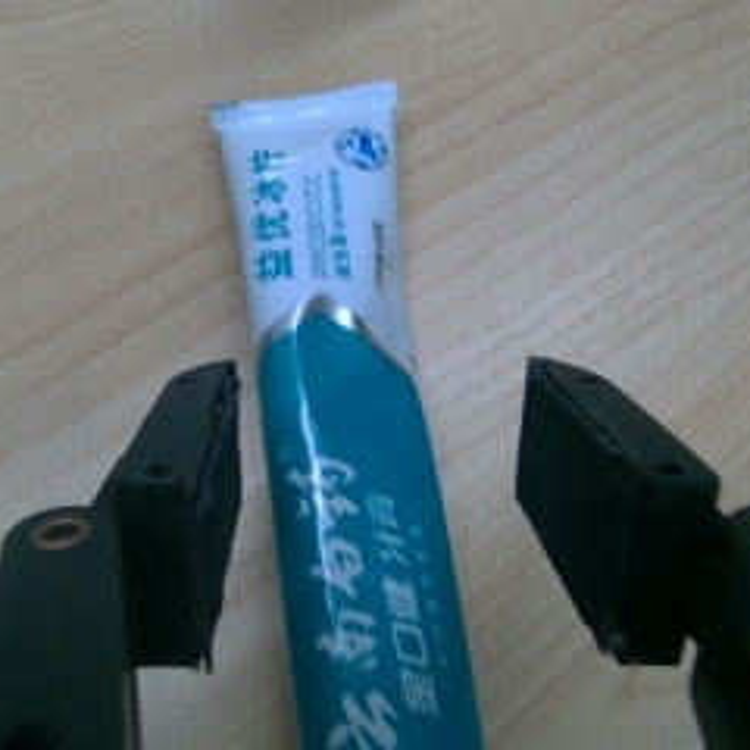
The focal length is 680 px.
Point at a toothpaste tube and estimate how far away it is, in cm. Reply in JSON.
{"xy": [370, 601], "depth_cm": 11.5}
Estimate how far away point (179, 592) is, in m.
0.073
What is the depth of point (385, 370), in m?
0.137
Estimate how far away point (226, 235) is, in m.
0.166
